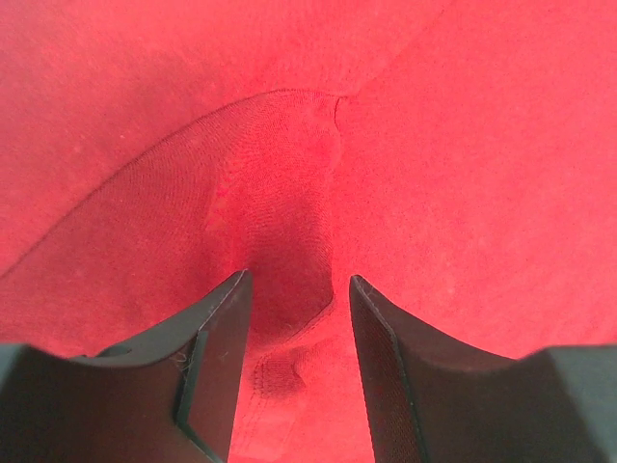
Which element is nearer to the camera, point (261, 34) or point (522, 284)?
point (261, 34)

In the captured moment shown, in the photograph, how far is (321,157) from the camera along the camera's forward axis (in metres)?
0.161

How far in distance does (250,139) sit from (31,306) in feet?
0.397

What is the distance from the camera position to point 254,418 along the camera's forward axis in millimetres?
209

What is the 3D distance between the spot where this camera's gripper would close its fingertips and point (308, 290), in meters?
0.035

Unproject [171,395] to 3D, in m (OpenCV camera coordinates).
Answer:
(-0.021, 0.026, 0.062)

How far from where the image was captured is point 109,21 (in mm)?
128

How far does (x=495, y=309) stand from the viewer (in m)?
0.225

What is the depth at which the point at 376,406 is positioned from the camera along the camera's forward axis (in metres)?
0.094

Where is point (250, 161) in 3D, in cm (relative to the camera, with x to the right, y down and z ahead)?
(-2.1, -3.0, 15.7)

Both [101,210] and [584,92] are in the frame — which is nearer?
[101,210]

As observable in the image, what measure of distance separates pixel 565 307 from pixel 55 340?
11.37 inches

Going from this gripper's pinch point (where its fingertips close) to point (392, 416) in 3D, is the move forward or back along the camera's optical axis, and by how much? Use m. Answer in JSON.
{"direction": "back", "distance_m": 0.074}

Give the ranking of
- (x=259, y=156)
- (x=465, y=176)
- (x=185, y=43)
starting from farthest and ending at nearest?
(x=465, y=176) → (x=259, y=156) → (x=185, y=43)

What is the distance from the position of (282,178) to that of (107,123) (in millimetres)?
70

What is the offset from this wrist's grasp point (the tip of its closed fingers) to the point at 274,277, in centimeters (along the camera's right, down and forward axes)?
(-1.1, 0.2, 2.8)

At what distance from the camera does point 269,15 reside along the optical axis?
0.137 meters

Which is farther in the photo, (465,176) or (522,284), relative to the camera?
(522,284)

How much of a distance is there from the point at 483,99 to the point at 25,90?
0.597ft

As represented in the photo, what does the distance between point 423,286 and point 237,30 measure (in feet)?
0.502

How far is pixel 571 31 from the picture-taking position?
0.533ft

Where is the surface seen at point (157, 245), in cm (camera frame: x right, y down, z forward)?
(-6.3, 0.5, 16.5)

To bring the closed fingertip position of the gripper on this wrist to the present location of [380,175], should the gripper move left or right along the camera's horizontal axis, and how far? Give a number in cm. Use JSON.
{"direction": "right", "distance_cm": 3.8}

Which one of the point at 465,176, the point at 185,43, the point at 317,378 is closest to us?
the point at 185,43

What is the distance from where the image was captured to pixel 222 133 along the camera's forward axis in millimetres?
151

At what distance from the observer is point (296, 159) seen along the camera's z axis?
159 mm

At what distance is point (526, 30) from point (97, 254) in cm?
20.6
